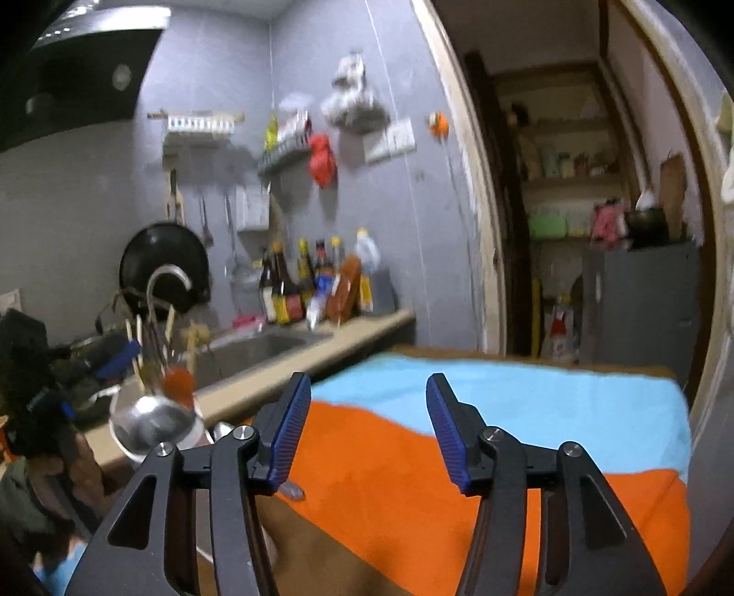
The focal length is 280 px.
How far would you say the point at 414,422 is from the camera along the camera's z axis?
0.30m

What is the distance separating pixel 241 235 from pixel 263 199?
0.15 metres

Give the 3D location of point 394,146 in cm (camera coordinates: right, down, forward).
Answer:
(8.5, -45.1, 70.4)

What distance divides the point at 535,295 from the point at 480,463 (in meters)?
1.68

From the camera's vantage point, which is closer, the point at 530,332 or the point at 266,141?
the point at 266,141

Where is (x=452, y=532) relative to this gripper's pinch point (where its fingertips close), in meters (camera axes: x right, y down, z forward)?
(0.064, 0.131, 0.022)

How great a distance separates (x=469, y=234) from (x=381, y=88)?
52.3 cm

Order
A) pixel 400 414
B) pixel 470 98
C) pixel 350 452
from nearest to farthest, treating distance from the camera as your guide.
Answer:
pixel 350 452, pixel 400 414, pixel 470 98

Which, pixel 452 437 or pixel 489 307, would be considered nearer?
pixel 452 437

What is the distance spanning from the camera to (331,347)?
0.62 m

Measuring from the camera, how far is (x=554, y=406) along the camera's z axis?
244 millimetres

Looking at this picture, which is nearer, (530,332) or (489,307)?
(489,307)

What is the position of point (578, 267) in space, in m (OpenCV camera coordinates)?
(1.366, -0.250, 1.408)

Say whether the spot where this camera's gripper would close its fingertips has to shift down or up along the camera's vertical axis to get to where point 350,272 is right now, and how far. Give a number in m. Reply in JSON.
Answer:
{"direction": "up", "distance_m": 0.131}

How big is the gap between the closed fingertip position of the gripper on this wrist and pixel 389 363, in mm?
316

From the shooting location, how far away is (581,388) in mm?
246

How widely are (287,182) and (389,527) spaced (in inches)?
44.67

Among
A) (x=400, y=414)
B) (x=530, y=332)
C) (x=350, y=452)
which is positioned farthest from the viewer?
(x=530, y=332)

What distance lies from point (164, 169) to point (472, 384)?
3.435 feet

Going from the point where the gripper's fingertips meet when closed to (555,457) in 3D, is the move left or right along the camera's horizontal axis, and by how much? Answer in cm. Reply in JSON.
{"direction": "right", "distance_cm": 5.7}

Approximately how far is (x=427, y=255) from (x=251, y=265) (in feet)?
2.08

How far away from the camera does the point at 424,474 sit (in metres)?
0.22

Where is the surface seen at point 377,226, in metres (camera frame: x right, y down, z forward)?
(0.039, -0.240, 0.820)

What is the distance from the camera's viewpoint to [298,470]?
24.7 centimetres

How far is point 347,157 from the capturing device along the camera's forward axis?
2.685ft

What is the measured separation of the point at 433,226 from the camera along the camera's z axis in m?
0.71

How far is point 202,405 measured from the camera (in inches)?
16.04
